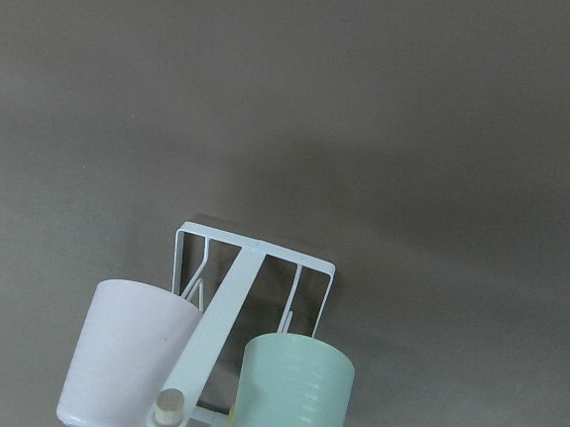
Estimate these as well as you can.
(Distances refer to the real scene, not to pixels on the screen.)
**how far apart the spot at <517, 33> and the spot at <566, 70>
No need to be exact.**
About 0.04 meters, straight-line.

**So how far away from us is the spot at <566, 70> in this picture? No need to be exact.**
I'd say 0.28 meters.

**Of the spot at <517, 33> and the spot at <331, 136>, which sits deeper in the scene?**
The spot at <331, 136> is further.

**Range to the spot at <156, 155>? No need to be exact.**
It's 0.36 meters away.

